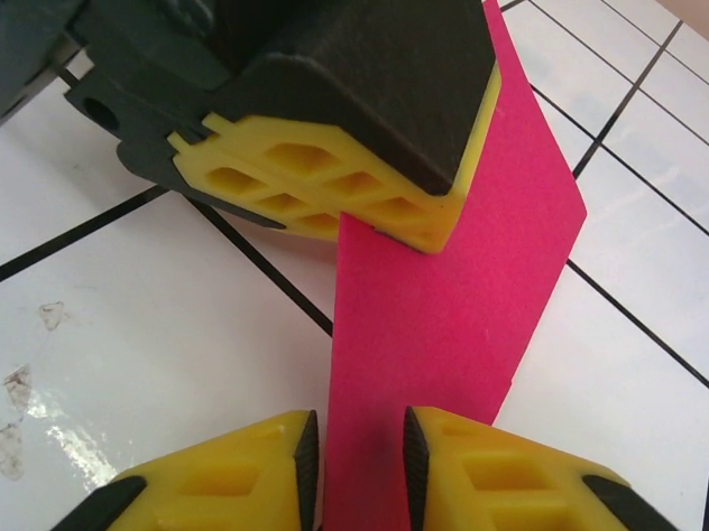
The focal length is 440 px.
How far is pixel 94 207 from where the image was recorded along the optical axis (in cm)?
12.4

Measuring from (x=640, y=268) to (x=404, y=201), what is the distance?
0.169 meters

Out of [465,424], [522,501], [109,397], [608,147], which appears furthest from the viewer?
[608,147]

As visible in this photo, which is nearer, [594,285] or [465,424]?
[465,424]

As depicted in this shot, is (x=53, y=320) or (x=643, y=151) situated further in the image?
(x=643, y=151)

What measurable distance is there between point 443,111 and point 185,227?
9.0cm

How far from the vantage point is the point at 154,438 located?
101mm

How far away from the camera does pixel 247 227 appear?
0.138m

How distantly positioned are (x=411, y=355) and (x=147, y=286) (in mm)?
72

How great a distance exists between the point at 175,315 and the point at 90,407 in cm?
2.9

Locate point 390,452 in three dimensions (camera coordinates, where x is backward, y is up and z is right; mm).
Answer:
(-103, -44, 9)

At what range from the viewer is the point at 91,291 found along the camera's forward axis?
0.369 feet

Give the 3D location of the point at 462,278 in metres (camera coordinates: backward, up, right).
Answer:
(-0.125, -0.004, 0.030)

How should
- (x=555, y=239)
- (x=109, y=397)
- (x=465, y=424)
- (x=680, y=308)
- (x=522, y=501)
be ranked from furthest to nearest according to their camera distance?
(x=680, y=308) > (x=555, y=239) > (x=109, y=397) > (x=465, y=424) > (x=522, y=501)

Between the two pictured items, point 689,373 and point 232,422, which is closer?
point 232,422

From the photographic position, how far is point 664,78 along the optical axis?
1.083 ft

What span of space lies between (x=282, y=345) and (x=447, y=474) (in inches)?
2.70

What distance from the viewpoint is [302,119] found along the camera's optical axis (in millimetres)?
58

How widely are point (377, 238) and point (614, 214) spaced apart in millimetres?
170

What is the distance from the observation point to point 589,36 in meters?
0.320

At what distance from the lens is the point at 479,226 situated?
13.5 centimetres

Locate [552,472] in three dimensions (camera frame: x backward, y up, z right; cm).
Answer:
(-6.3, -3.0, 2.9)

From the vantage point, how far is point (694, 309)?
0.200m
